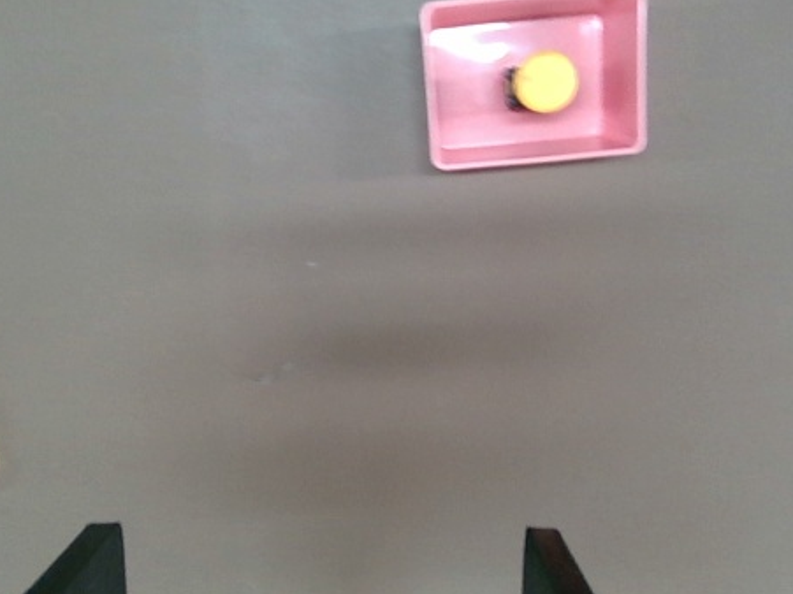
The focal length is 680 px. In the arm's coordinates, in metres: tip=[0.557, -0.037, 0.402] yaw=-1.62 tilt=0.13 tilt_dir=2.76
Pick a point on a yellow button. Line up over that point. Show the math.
Yellow button: at (544, 83)
Spot straight below the gripper: (377, 255)
Offset right in the image ~ 0.113 m
Offset up in the image ~ 0.127 m
Image right, in the arm's axes = (cos(yaw), sin(yaw)) = (cos(-1.62), sin(-1.62)) = (-0.049, -0.999)
Image up, in the arm's axes = (-sin(yaw), cos(yaw)) = (0.999, -0.049)
Move = offset right * image right + offset up * image up = 0.113 * (-0.049, -0.999) + 0.127 * (0.999, -0.049) = (0.121, -0.119) m
Goal = tip + move = (0.557, -0.037) + (0.121, -0.119) = (0.678, -0.156) m
Length of the move = sqrt(0.121**2 + (-0.119)**2) = 0.170 m
Lined up to begin with (within 0.02 m)? 0.170 >= 0.02, so no
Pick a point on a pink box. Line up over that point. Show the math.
Pink box: at (479, 36)
Spot straight below the gripper: (377, 255)
Offset right in the image ~ 0.080 m
Offset up in the image ~ 0.167 m
Image right, in the arm's axes = (cos(yaw), sin(yaw)) = (cos(-1.62), sin(-1.62)) = (-0.049, -0.999)
Image up, in the arm's axes = (-sin(yaw), cos(yaw)) = (0.999, -0.049)
Move = offset right * image right + offset up * image up = 0.080 * (-0.049, -0.999) + 0.167 * (0.999, -0.049) = (0.163, -0.088) m
Goal = tip + move = (0.557, -0.037) + (0.163, -0.088) = (0.720, -0.125) m
Length of the move = sqrt(0.163**2 + (-0.088)**2) = 0.185 m
Lined up to begin with (within 0.02 m)? 0.185 >= 0.02, so no
